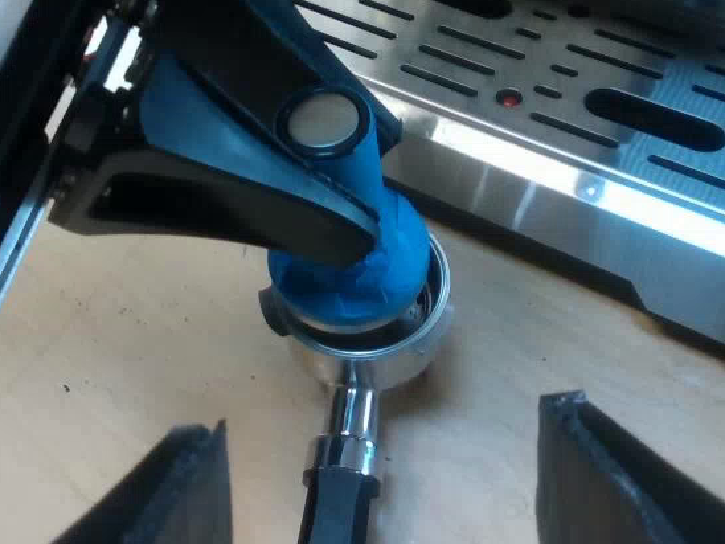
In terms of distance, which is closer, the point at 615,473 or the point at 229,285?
the point at 615,473

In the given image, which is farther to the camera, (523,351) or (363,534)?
(523,351)

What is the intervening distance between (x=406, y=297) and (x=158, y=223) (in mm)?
78

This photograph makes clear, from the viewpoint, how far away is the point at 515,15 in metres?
0.37

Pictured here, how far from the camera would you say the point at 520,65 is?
0.34 m

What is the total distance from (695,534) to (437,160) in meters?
0.26

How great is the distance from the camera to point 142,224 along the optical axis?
196 millimetres

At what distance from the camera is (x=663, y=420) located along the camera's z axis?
0.989ft

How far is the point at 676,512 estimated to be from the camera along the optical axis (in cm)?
8.0

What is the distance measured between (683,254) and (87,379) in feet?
0.76

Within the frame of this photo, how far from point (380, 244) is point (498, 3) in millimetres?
196

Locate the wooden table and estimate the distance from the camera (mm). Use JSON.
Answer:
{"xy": [131, 351], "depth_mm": 330}

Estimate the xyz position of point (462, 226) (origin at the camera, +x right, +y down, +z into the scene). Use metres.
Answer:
(0.045, -0.020, 0.361)

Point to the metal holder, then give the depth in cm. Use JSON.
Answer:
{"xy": [390, 340], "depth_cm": 25.4}

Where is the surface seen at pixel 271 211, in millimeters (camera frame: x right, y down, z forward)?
(-22, -15, 196)

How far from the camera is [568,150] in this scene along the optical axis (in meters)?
0.31

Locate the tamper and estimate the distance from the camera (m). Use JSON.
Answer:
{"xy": [349, 265], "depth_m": 0.216}

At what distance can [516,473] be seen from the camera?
291 millimetres

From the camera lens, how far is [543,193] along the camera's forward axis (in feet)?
1.02

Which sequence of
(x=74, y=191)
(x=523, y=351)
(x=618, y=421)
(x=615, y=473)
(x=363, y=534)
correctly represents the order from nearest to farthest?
(x=615, y=473)
(x=74, y=191)
(x=363, y=534)
(x=618, y=421)
(x=523, y=351)
